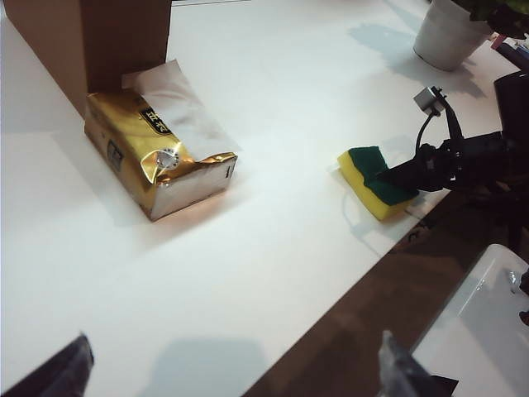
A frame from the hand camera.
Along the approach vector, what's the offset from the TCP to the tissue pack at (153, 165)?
25.8cm
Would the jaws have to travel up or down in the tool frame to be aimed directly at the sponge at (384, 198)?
down
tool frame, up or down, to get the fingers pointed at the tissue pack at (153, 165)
down
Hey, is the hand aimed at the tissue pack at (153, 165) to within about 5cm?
nope
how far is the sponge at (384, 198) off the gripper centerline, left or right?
14.9cm right
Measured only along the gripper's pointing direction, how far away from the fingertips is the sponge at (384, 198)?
35.4cm
